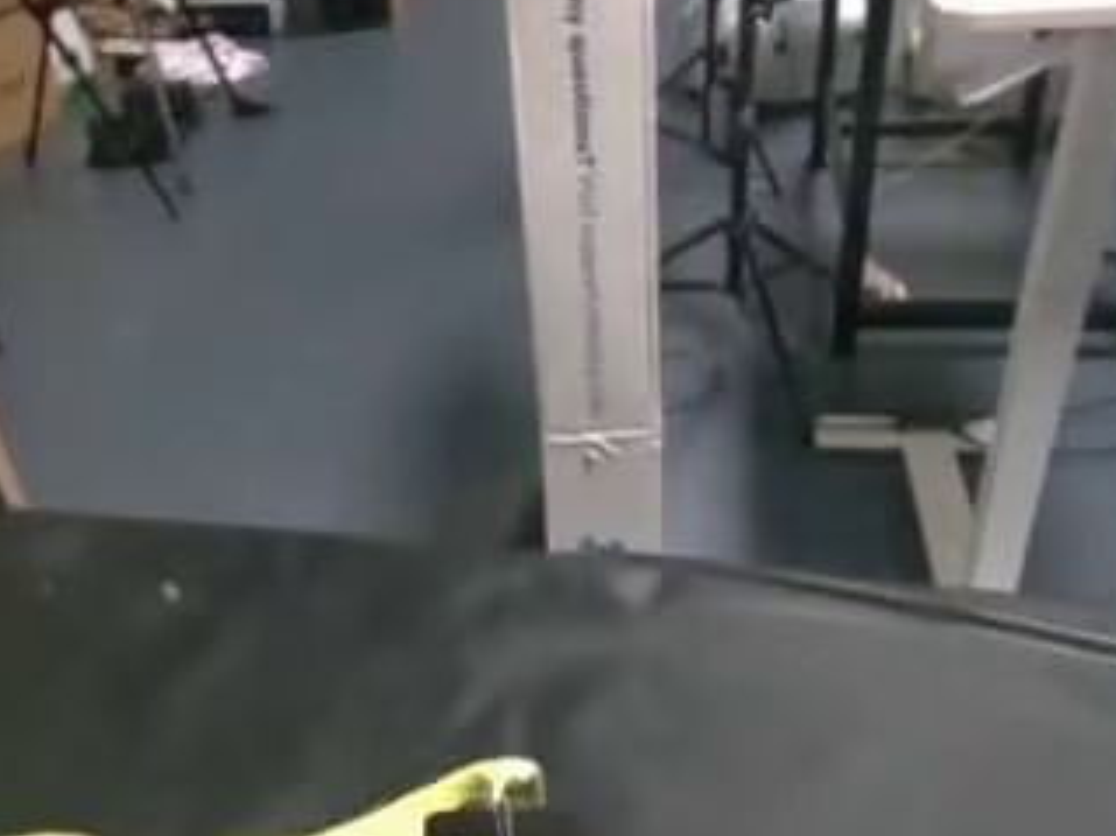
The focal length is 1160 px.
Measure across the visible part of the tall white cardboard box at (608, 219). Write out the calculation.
Real size ~ 10.7 cm
Endpoints: (528, 221), (654, 218)
Size in the image = sqrt((654 - 528)**2 + (221 - 218)**2) = 126 px
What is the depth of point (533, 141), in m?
0.950
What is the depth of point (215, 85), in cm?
400.7
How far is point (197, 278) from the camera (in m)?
2.783
